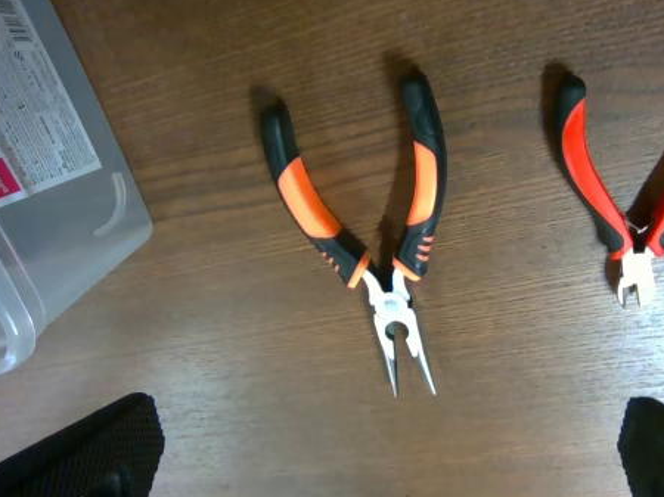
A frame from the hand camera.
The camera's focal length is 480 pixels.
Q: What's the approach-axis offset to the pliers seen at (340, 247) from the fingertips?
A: 5.1 inches.
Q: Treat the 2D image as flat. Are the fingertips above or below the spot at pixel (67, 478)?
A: Above.
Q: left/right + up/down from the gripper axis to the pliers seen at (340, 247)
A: 0.9 inches to the left, 0.9 inches down.
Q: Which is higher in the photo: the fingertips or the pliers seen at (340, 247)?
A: The pliers seen at (340, 247).
